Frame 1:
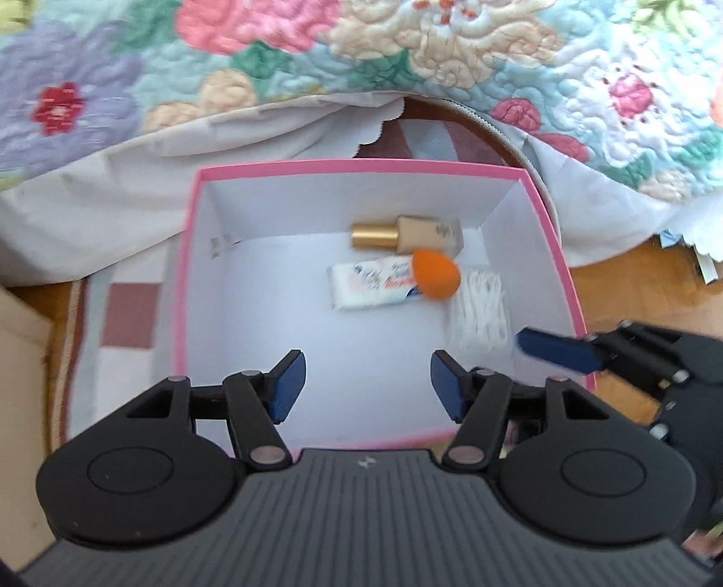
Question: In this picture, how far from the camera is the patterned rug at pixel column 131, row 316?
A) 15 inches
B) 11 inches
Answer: B

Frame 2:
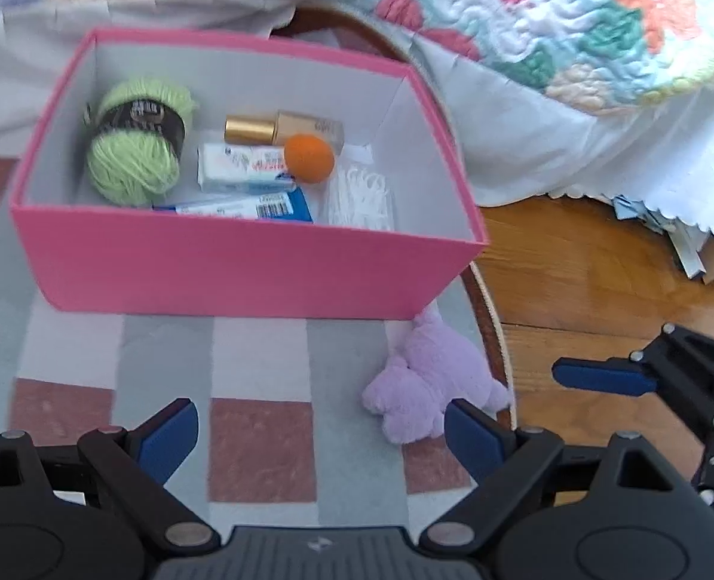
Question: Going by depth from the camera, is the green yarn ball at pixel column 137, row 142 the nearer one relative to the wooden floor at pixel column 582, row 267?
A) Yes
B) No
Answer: A

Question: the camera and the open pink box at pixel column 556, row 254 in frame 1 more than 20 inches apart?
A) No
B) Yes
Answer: A

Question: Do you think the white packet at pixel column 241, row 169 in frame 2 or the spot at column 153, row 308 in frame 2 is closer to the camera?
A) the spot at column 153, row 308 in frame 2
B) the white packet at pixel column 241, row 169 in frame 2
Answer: A

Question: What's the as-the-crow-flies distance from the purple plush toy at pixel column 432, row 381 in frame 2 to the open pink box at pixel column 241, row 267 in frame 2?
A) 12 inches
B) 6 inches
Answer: B

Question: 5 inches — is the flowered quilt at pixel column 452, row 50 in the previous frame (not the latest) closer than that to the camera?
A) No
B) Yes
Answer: A

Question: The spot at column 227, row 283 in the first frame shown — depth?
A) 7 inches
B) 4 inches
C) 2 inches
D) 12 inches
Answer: D

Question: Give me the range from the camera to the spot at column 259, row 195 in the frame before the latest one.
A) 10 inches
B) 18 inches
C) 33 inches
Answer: A

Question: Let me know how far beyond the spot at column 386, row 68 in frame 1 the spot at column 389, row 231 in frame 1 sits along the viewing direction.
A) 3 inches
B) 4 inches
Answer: B

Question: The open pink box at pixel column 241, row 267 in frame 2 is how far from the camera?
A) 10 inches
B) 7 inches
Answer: A

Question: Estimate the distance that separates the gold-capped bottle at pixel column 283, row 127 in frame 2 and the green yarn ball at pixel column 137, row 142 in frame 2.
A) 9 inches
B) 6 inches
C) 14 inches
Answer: B

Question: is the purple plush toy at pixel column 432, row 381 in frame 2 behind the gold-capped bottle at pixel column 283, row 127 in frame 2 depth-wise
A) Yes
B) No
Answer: B

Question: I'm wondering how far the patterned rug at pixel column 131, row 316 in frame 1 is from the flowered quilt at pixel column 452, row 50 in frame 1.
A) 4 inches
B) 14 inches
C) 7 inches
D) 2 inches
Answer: B

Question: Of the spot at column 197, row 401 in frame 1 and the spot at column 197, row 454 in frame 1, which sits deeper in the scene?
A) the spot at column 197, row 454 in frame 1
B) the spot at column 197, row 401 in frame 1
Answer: B

